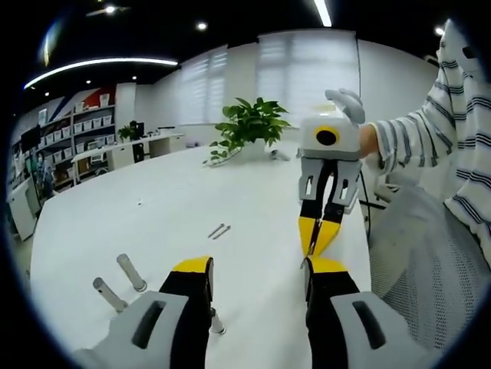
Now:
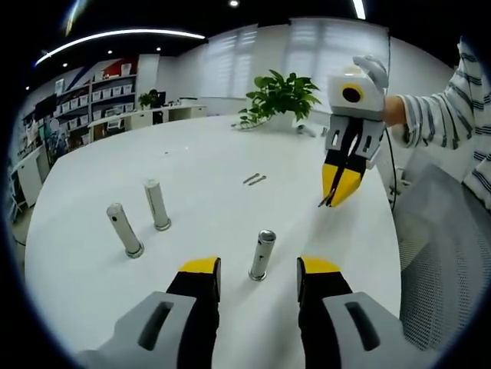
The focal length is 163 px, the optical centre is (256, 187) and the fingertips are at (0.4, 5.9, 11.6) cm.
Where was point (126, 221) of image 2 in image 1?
[109, 290]
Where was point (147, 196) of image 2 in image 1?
[120, 266]
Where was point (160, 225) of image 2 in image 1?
[138, 287]
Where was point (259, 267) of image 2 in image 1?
[217, 324]
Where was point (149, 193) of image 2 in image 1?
[122, 265]
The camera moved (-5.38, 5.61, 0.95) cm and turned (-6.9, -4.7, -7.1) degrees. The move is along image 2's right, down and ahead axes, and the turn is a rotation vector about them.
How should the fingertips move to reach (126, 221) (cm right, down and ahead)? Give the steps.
Match in image 1: (109, 290)
Lens distortion: too large to triangulate
Depth ≈ 12.6 cm
Right of the camera ≈ -13.4 cm
Down from the camera ≈ 3.4 cm
From the fingertips = (right, down, depth) - fingertips = (-13.4, 3.4, 12.6) - (0.4, 5.9, 11.6) = (-13.8, -2.5, 1.0) cm
Between the fingers? no
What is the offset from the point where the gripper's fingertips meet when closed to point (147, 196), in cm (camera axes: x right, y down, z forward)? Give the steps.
Match in image 1: (120, 266)
Lens distortion: too large to triangulate
Depth ≈ 15.8 cm
Right of the camera ≈ -12.6 cm
Down from the camera ≈ 1.0 cm
From the fingertips = (right, down, depth) - fingertips = (-12.6, 1.0, 15.8) - (0.4, 5.9, 11.6) = (-13.0, -4.9, 4.2) cm
Between the fingers? no
